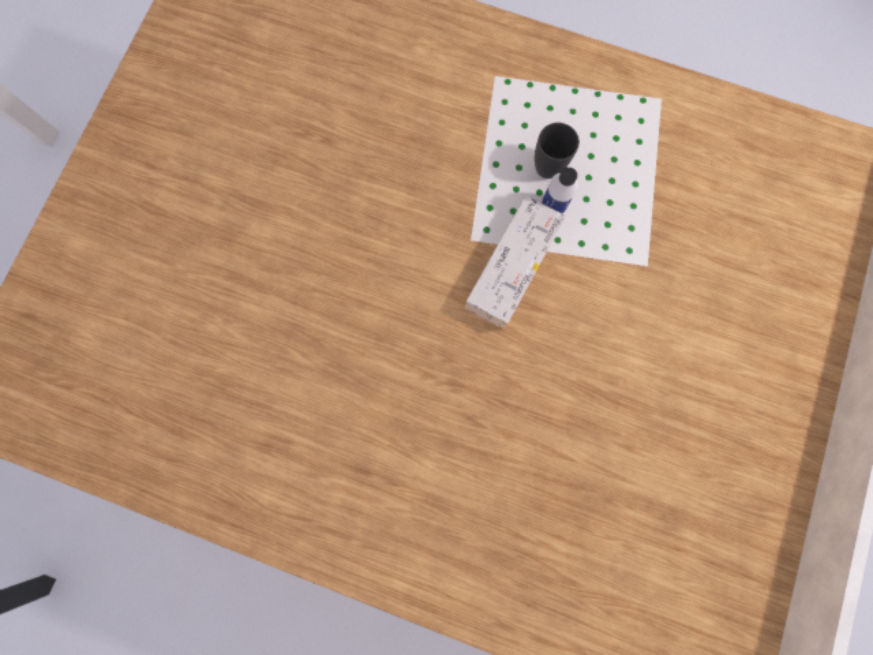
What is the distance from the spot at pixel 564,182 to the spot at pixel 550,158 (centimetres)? 7.1 cm
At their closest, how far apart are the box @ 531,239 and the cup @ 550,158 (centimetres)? 6.5 cm
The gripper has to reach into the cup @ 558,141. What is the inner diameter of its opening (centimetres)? 7.0 cm
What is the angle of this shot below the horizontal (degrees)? 79°
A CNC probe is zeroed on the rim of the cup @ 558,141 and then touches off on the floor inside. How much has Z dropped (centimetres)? 9.2 cm
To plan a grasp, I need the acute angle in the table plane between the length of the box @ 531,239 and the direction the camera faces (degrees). 28°
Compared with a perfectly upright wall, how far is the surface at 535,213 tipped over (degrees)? 90°
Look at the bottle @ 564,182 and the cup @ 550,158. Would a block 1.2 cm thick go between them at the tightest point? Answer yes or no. yes
